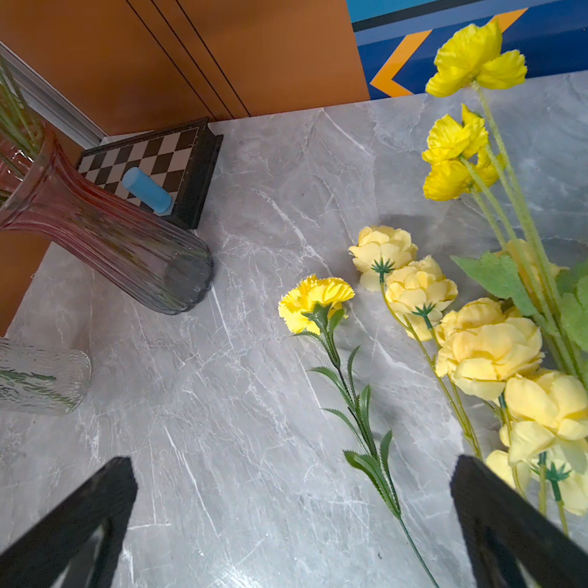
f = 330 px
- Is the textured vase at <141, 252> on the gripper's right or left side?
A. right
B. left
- B
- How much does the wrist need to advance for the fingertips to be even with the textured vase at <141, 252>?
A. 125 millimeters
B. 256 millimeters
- B
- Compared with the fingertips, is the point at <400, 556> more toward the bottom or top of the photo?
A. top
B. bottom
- B
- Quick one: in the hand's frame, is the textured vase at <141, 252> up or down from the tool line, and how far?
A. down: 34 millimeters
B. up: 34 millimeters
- A
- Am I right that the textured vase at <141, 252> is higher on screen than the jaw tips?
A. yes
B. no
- A
